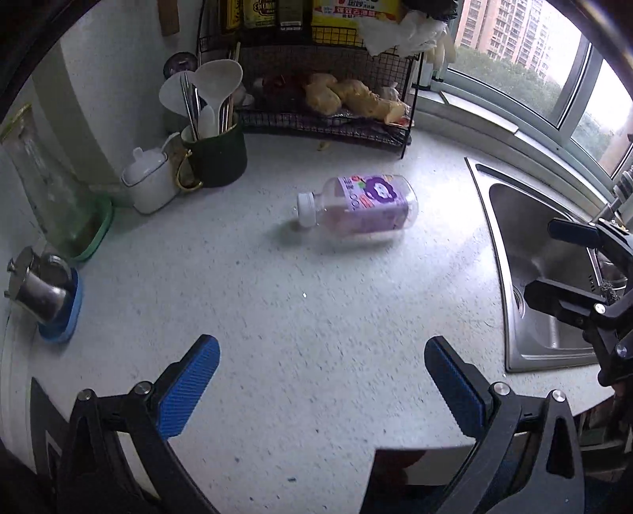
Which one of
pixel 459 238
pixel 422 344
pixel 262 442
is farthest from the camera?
pixel 459 238

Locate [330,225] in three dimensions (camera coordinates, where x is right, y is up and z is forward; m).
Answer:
(0.014, 0.047, 0.286)

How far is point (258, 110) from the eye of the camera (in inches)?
14.98

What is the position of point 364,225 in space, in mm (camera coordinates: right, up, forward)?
(55, 47, 283)

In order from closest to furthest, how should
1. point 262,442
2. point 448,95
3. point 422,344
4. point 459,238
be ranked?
point 262,442
point 422,344
point 459,238
point 448,95

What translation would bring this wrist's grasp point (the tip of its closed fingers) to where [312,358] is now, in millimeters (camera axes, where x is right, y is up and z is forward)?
(-7, -62, 107)

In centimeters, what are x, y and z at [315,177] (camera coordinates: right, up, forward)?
(-0.5, 14.0, 36.9)

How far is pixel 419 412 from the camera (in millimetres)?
208

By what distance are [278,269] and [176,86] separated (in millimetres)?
308

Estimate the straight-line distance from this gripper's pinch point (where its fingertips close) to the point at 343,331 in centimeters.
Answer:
13.1

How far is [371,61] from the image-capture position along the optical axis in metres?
0.344

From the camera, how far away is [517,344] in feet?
0.768

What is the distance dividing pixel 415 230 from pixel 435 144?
0.942ft

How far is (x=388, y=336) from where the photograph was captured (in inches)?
9.87

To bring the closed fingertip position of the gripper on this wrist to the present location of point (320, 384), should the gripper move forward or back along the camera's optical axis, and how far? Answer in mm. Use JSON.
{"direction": "forward", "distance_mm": 93}

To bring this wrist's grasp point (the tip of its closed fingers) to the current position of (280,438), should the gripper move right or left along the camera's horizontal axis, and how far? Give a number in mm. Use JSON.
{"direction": "left", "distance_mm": 38}

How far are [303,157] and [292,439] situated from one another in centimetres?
41.6

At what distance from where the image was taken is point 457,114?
42.2 centimetres

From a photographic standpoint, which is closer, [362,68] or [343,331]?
[343,331]

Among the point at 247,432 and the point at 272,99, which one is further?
the point at 272,99

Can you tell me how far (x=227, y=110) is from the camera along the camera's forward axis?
28.5 centimetres

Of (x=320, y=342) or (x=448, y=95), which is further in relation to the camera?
(x=448, y=95)

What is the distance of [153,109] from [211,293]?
0.283m

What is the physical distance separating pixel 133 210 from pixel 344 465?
0.490 m

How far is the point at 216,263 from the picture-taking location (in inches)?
11.32

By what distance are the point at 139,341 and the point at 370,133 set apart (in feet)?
1.607

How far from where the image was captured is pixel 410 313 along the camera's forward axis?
264mm
